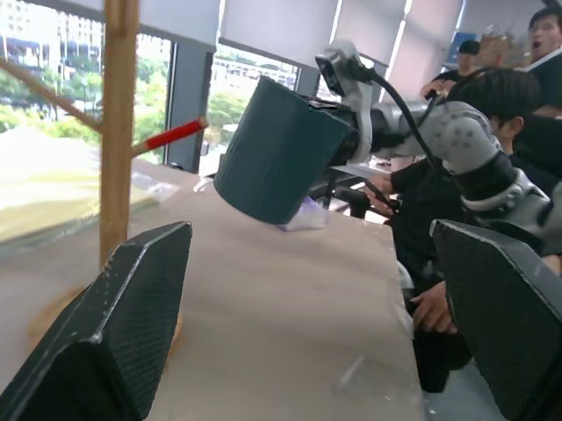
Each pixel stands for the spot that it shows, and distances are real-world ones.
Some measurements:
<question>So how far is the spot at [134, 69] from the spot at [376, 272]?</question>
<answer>About 40.4 cm</answer>
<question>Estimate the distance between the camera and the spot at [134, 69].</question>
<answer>About 21.8 cm</answer>
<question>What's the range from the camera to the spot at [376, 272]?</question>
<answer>About 49.9 cm</answer>
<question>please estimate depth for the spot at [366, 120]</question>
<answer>About 33.3 cm</answer>
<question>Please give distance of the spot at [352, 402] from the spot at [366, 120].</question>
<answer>About 25.2 cm</answer>
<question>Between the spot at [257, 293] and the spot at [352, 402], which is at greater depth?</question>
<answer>The spot at [257, 293]</answer>
